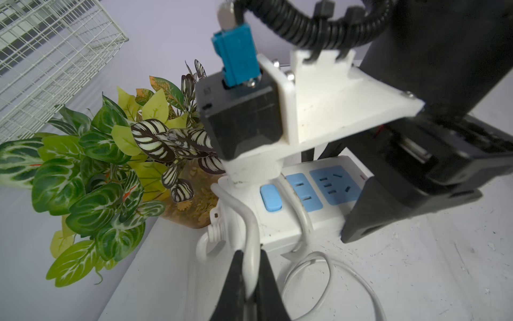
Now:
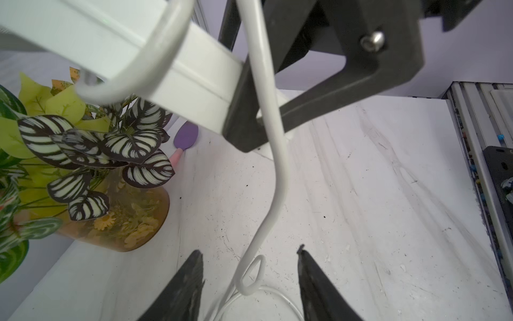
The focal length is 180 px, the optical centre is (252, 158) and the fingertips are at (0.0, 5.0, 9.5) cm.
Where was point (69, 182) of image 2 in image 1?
[170, 172]
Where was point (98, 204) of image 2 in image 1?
[186, 188]
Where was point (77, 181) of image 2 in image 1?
[174, 171]
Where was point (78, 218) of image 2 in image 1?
[177, 200]
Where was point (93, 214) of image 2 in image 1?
[185, 196]
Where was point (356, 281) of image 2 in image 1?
[430, 258]
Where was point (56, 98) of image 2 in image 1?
[148, 104]
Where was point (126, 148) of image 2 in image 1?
[207, 140]
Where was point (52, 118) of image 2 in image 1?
[150, 121]
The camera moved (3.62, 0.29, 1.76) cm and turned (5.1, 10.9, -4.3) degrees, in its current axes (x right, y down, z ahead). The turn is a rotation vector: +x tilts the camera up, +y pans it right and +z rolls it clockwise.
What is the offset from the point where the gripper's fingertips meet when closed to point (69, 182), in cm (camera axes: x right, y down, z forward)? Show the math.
Same point in image 1: (170, 172)
Lens distortion: small
With the camera's turn undone = (170, 172) rotated by (-5.1, -10.9, 4.3) degrees = (121, 183)
Shift in x = 121 - 69 = 52 px
Pixels from centre = 121 - 252 = -131 px
Depth = (focal length * move right - pixels from centre * move ahead) / shift = (180 * 3.62 - (-131) * 1.76) / 52 = (651.6 - (-230.56)) / 52 = 882.16 / 52 = 17.0 cm
Right of the camera = (x - centre x) * depth / focal length = (69 - 252) * 17.0 / 180 = -17.3 cm
Down from the camera = (y - centre y) * depth / focal length = (182 - 158) * 17.0 / 180 = 2.3 cm
Offset = (right, down, depth) - fingertips = (-17.3, 2.3, 17.0) - (0.0, 5.0, 9.5) = (-17.3, -2.7, 7.5) cm
Between the fingers? no
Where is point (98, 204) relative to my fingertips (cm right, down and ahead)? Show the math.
Same point in image 1: (186, 188)
Lens distortion: small
With the camera's turn undone = (186, 188) rotated by (-5.1, -10.9, 4.3) degrees = (139, 202)
Shift in x = 139 - 98 = 41 px
Pixels from centre = 139 - 252 = -113 px
Depth = (focal length * move right - pixels from centre * move ahead) / shift = (180 * 3.62 - (-113) * 1.76) / 41 = (651.6 - (-198.88)) / 41 = 850.48 / 41 = 20.7 cm
Right of the camera: about -17.7 cm
Down from the camera: about 5.0 cm
Offset = (right, down, depth) - fingertips = (-17.7, 5.0, 20.7) - (0.0, 5.0, 9.5) = (-17.7, 0.0, 11.2) cm
Between the fingers? no
